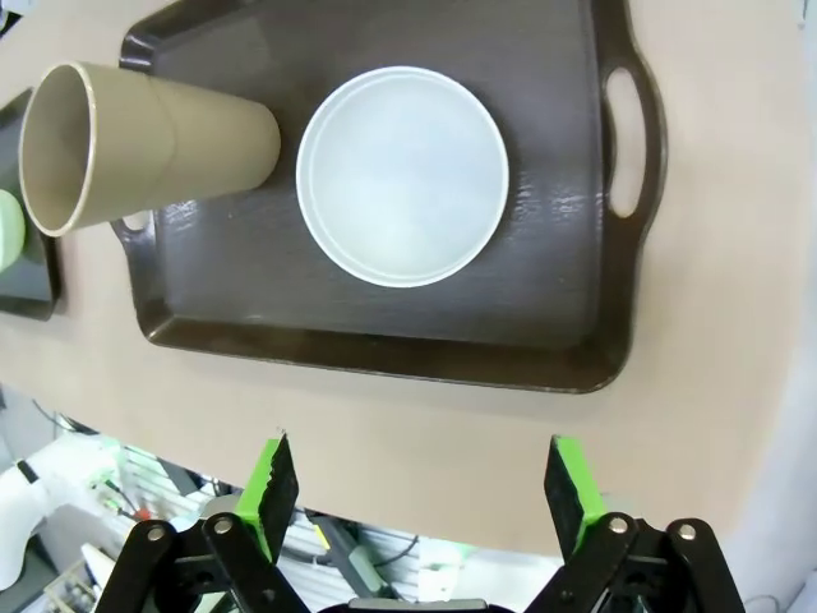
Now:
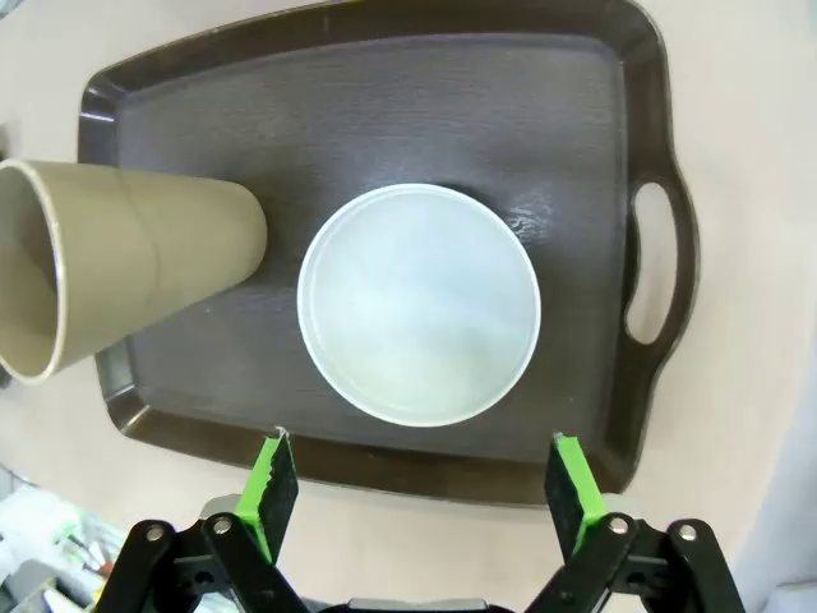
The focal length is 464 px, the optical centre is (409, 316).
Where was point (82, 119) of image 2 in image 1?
[121, 62]
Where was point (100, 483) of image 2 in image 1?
[132, 406]
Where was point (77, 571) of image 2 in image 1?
[113, 519]
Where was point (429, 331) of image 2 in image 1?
[422, 214]
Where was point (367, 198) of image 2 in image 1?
[353, 85]
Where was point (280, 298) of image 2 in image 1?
[290, 197]
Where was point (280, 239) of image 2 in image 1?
[291, 145]
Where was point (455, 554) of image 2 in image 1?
[458, 455]
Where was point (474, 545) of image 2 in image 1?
[477, 445]
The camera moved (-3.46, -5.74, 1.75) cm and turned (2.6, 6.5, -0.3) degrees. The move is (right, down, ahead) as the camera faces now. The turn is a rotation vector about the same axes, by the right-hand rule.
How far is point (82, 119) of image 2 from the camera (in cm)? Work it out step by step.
Match in image 1: (121, 62)
Lens distortion: too large to triangulate
Depth ~ 26.4 cm
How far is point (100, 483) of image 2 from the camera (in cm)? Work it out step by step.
Match in image 1: (132, 406)
Lens distortion: too large to triangulate
Depth ~ 39.1 cm
